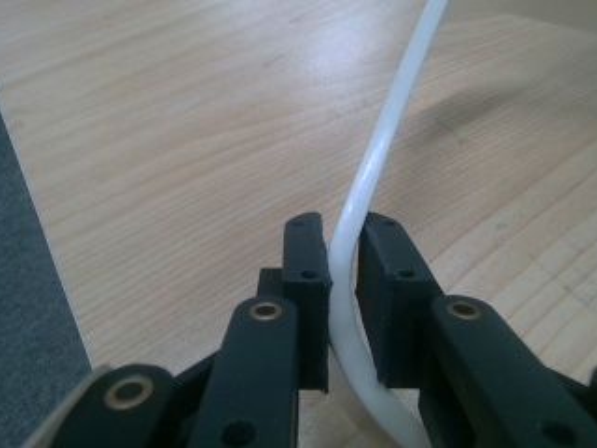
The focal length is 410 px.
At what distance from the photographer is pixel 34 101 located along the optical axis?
0.680ft

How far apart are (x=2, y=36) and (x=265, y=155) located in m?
0.195

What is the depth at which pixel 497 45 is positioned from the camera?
215 mm

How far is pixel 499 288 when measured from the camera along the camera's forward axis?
0.459 ft

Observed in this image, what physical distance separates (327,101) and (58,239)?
13.3 cm

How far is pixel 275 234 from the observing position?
6.18 inches

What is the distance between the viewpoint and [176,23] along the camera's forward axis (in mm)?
240

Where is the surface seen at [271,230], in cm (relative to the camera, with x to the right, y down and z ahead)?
(-1.1, 0.3, 15.8)

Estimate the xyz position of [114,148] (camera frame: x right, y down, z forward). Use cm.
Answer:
(-8.5, -3.5, 18.6)

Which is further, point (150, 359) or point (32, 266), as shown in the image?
point (32, 266)

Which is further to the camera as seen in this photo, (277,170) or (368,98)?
(368,98)

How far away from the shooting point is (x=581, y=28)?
0.218 metres

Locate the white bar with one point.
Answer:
[368, 178]

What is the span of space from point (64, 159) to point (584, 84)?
9.77 inches

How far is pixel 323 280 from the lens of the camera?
7.9 cm

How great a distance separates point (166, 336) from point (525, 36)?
233 millimetres

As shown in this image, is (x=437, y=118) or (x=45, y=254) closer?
(x=437, y=118)

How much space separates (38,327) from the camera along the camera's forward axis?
0.780 meters
